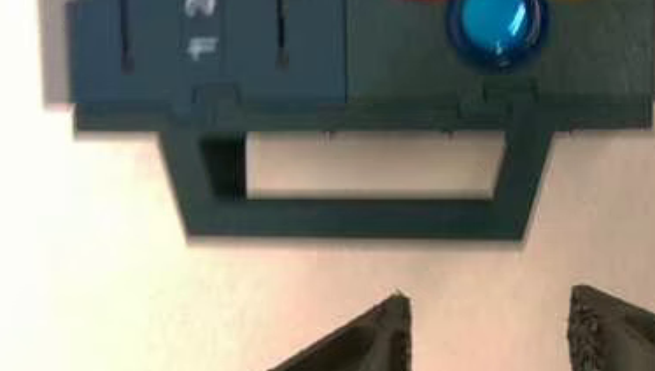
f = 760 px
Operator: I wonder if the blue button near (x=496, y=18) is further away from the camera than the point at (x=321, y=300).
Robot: no
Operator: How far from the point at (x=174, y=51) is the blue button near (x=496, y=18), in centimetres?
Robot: about 11 cm
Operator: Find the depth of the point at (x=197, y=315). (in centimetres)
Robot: about 37 cm
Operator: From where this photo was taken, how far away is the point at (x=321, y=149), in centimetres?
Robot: about 34 cm
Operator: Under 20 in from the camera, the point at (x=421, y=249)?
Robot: yes
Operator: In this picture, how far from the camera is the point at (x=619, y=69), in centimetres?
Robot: about 23 cm
